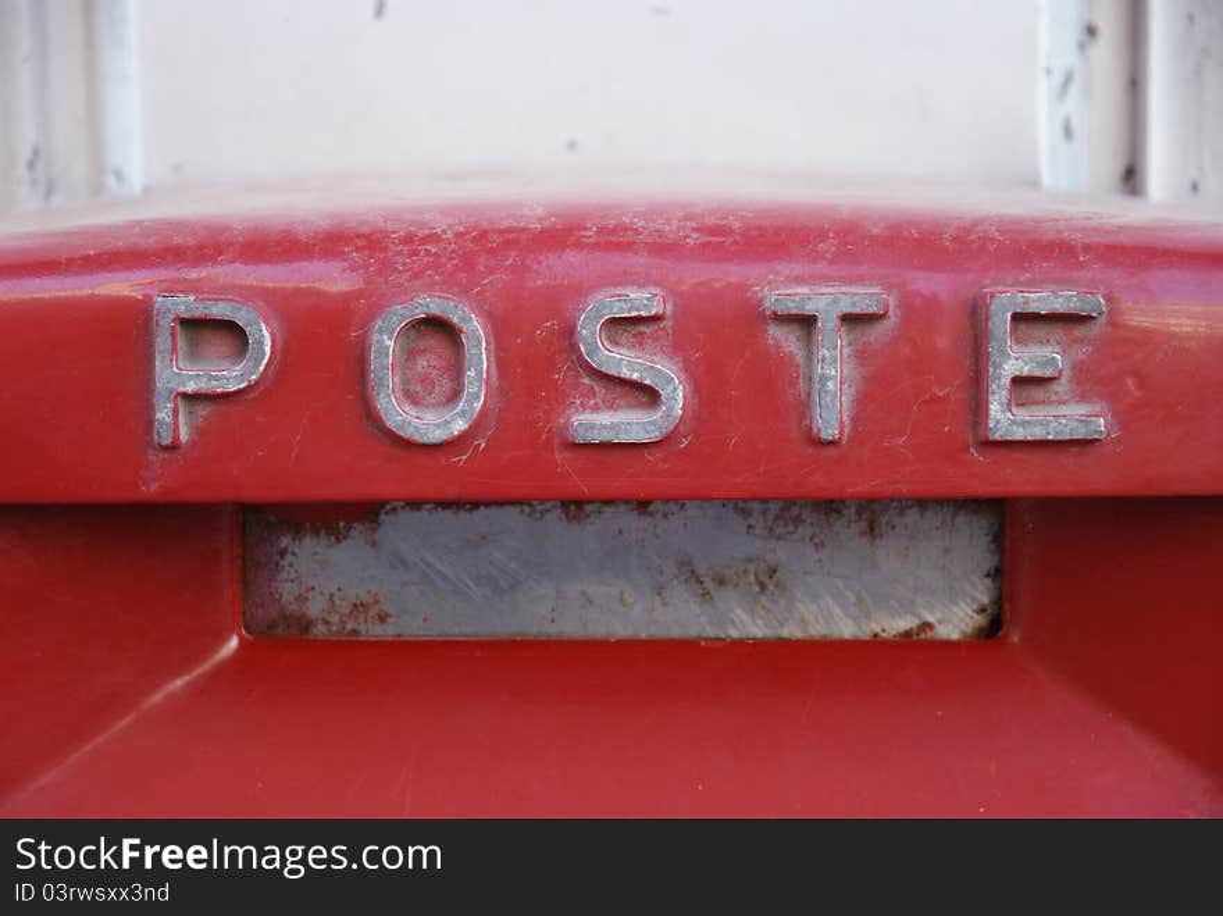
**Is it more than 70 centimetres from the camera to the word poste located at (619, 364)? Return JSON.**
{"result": false}

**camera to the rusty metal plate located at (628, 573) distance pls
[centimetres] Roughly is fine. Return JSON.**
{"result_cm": 58}

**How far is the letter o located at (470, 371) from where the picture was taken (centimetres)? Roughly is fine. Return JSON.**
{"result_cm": 51}

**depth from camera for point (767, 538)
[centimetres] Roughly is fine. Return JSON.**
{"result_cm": 58}

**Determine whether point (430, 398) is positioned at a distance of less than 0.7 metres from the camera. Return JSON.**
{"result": true}

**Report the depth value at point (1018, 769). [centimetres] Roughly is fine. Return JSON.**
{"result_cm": 55}

